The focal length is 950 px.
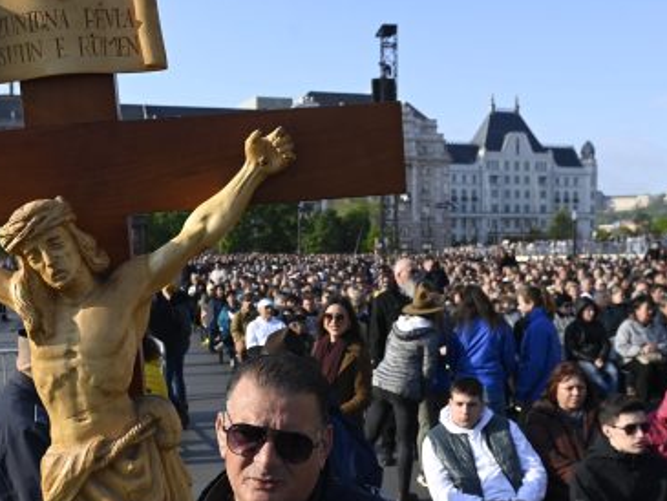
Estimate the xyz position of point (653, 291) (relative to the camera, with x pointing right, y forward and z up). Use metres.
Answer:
(4.67, 14.11, -0.61)

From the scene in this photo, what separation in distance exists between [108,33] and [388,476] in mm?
7168

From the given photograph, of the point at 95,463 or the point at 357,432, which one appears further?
the point at 357,432

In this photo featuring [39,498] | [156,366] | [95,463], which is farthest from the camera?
[156,366]

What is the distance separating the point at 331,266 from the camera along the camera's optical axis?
118 feet

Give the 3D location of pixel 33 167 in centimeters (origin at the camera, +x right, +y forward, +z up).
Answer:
(-63, 198, 17)

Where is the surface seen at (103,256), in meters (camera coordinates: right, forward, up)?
(-0.45, 1.86, -0.01)

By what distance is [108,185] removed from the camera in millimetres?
1957

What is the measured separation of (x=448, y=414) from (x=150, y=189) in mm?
3701

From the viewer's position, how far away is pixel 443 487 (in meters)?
5.11

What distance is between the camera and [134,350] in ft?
5.85

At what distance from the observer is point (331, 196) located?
2.03 metres

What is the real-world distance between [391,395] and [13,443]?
199 inches

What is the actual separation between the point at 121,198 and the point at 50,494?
0.62 meters

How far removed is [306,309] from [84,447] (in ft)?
42.5

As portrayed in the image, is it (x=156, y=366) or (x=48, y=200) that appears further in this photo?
(x=156, y=366)

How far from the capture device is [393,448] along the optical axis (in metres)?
9.26

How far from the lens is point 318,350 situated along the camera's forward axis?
25.4 ft

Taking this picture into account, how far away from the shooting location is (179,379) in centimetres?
1118

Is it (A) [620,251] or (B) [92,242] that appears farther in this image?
(A) [620,251]

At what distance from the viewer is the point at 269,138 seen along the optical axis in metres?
1.97

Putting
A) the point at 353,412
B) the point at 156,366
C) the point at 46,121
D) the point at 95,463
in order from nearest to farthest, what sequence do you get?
the point at 95,463 → the point at 46,121 → the point at 156,366 → the point at 353,412

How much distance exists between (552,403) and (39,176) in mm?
4575
